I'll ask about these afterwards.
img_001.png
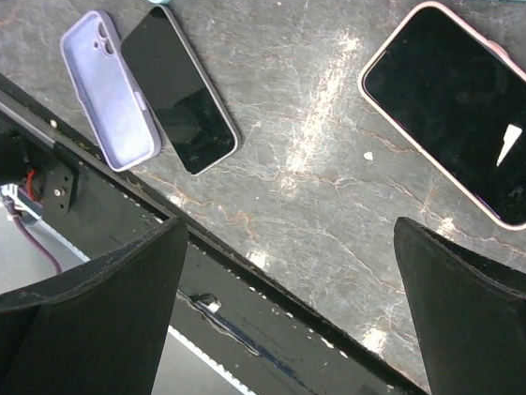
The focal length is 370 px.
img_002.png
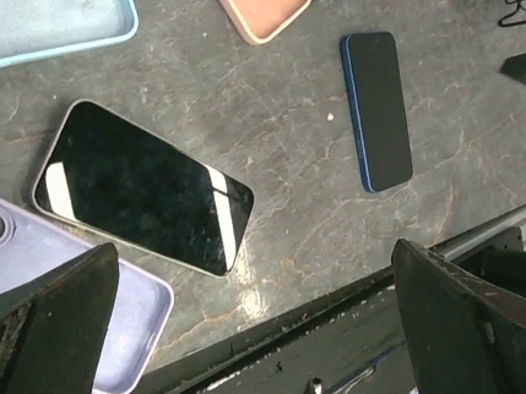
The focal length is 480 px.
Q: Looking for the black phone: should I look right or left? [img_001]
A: Left
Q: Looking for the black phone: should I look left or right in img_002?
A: Left
